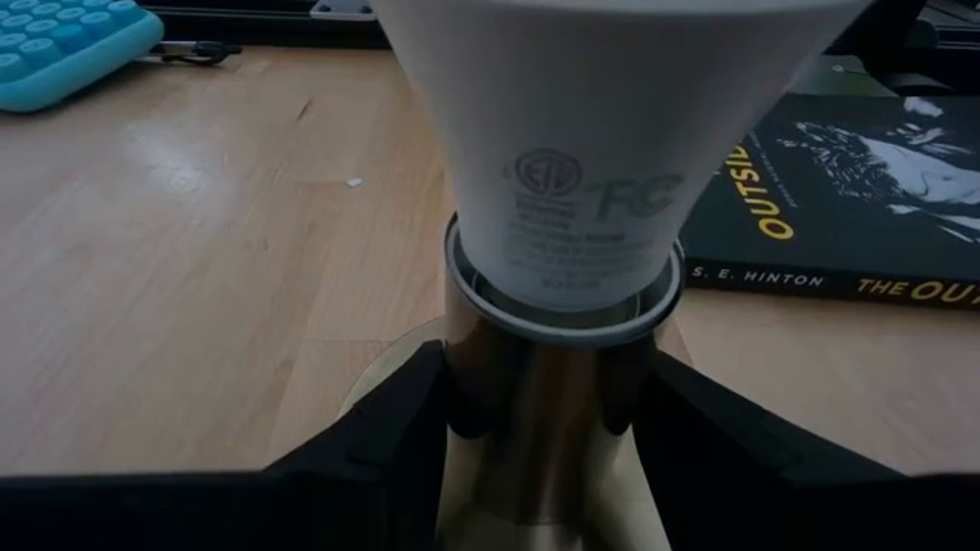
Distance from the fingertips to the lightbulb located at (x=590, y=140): 6.8 centimetres.
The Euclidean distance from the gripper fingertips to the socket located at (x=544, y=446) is 2.4 centimetres.
